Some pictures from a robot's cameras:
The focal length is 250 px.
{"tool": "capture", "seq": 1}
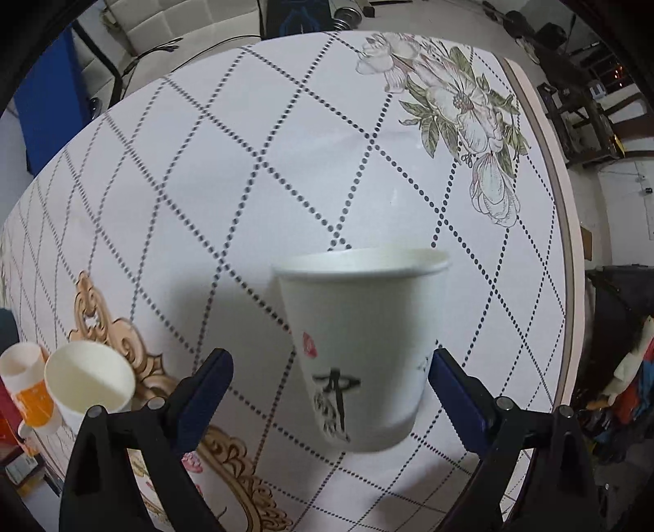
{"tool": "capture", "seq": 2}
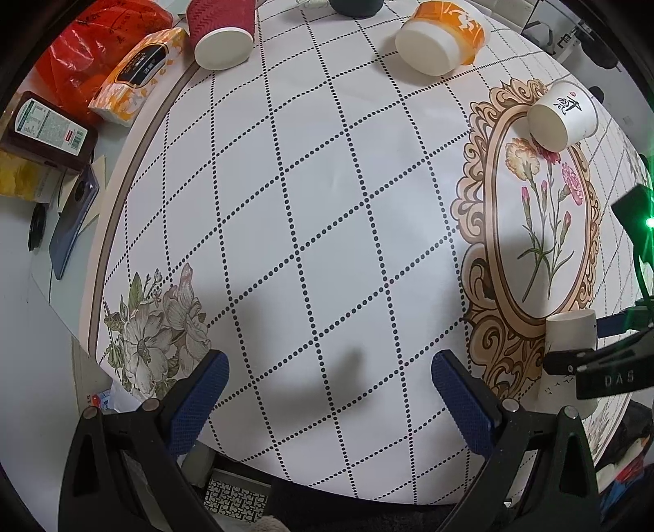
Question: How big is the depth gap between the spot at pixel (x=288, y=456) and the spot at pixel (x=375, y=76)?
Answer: 0.030 m

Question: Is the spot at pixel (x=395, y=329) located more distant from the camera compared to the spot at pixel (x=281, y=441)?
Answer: No

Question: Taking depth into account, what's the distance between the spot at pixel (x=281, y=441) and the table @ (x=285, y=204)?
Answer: 0.225 m

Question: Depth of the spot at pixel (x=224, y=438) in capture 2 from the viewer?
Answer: 0.226 m

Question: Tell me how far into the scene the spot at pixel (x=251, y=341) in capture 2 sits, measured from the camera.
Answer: 0.211 m

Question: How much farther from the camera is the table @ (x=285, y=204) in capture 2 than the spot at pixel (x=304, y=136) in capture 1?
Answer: 0.066 m

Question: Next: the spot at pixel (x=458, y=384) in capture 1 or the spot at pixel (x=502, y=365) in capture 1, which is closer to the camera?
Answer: The spot at pixel (x=458, y=384) in capture 1

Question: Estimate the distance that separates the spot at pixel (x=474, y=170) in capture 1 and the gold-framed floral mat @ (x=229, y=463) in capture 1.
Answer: 0.286 m

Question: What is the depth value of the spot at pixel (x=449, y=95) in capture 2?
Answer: 0.161 m

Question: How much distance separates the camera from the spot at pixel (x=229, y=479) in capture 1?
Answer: 0.146 m

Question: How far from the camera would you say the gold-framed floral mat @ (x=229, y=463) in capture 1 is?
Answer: 0.145 m

